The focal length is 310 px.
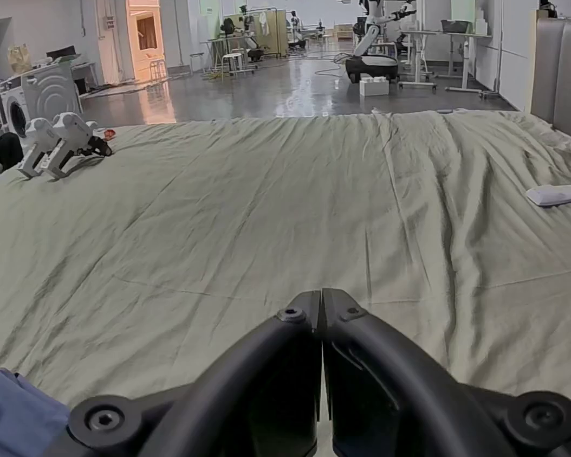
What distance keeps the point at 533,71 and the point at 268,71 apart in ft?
17.250

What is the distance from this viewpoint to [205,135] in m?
0.919

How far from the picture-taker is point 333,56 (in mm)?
5626

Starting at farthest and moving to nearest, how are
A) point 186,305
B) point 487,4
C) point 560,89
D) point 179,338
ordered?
point 487,4, point 560,89, point 186,305, point 179,338

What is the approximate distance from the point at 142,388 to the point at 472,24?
3.939 m

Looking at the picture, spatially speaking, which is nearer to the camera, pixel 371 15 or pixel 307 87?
pixel 371 15

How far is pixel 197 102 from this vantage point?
12.911ft

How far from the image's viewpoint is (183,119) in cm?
333.5

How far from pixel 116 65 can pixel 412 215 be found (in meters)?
8.081

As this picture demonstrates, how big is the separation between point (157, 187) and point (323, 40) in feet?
21.367

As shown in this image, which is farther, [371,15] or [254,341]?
[371,15]

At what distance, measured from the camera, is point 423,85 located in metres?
3.182

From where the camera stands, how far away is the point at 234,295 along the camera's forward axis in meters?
0.390

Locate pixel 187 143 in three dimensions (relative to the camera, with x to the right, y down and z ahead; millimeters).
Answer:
(-300, -243, 879)

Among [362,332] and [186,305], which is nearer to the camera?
[362,332]

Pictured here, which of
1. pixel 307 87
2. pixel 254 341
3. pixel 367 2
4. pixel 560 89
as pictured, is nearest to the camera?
pixel 254 341

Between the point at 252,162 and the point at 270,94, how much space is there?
11.370 ft

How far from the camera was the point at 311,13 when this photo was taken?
18.753ft

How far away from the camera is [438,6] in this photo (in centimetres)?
388.1

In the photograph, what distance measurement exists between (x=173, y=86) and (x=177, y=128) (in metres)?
5.080

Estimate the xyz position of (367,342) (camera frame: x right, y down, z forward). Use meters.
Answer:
(0.020, 0.031, 0.077)

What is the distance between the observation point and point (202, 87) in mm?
4730

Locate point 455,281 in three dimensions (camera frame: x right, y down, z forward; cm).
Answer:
(21.0, 7.5, 34.9)
